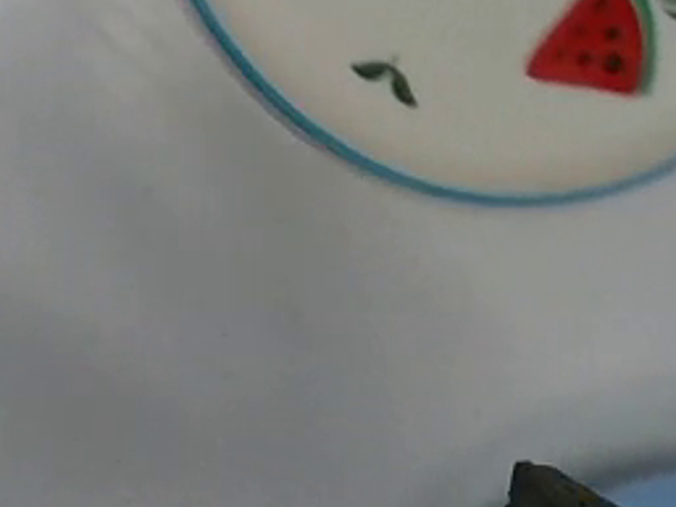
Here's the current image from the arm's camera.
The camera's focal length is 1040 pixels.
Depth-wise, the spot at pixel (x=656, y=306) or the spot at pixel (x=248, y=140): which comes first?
The spot at pixel (x=248, y=140) is closest.
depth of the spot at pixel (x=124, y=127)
262 mm, roughly.
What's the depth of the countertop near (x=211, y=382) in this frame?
It's 282 mm away.
